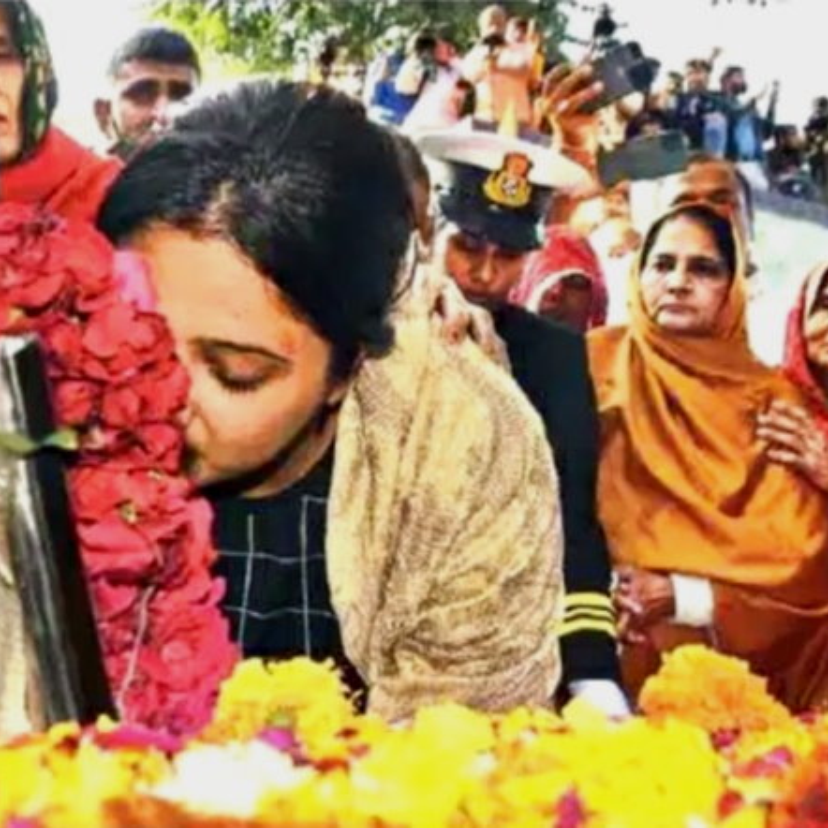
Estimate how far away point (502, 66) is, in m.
8.070
